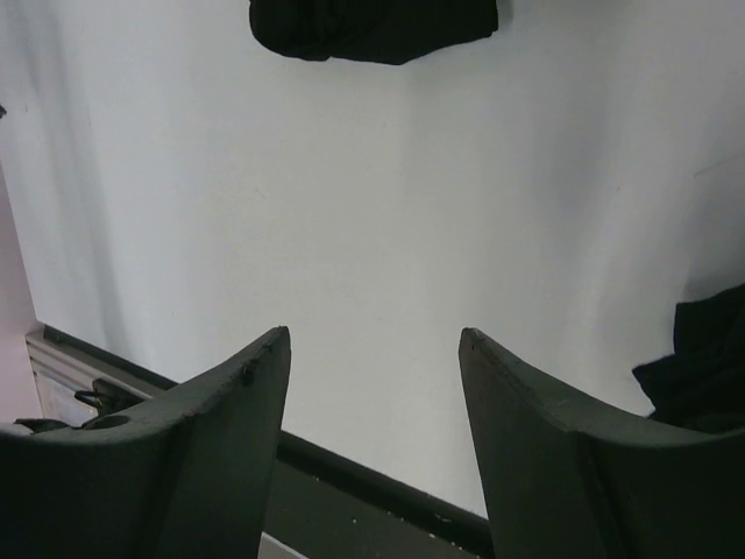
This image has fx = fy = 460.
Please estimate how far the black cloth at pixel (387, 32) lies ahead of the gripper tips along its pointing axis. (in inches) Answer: 8.9 in
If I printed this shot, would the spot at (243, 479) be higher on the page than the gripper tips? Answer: no
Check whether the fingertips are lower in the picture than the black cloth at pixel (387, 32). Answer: yes
